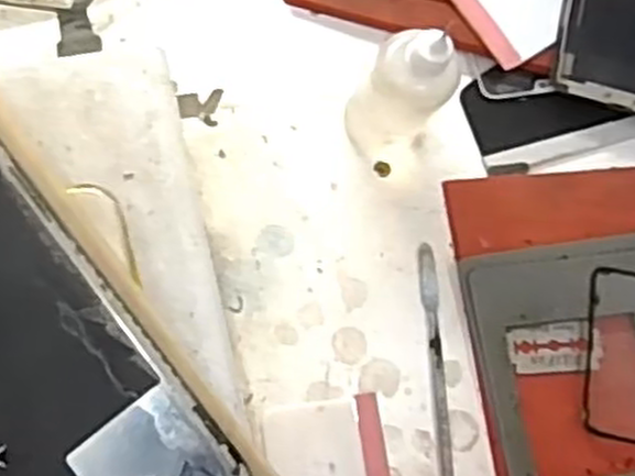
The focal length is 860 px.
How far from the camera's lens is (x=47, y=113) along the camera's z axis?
0.947 ft

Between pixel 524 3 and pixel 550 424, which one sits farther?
pixel 524 3

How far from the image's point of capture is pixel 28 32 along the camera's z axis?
0.369 m

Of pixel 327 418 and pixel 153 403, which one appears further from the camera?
pixel 327 418

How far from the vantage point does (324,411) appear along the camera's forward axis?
370mm

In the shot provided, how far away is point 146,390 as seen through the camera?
20.7 centimetres

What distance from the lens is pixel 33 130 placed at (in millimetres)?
285

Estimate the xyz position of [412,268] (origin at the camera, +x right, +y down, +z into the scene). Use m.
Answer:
(0.041, 0.013, 0.392)

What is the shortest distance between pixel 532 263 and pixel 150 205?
184mm

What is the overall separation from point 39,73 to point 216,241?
0.117m

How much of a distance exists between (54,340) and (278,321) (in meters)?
0.176

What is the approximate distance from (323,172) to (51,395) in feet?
0.703

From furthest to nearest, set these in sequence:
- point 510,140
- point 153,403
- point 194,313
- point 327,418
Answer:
point 510,140, point 327,418, point 194,313, point 153,403

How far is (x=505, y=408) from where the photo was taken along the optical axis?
37.7cm

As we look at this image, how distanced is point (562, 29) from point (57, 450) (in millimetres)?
318

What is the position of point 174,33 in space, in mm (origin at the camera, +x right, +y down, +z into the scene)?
(-68, -97, 397)

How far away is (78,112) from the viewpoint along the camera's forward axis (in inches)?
11.50

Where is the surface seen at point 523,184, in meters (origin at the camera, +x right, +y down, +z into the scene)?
(0.093, -0.025, 0.410)

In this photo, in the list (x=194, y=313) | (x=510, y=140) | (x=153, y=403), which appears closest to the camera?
(x=153, y=403)

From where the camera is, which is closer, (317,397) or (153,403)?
(153,403)

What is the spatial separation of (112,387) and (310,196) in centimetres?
19.9

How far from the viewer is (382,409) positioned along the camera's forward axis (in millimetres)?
375

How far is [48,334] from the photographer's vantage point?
20.5 cm
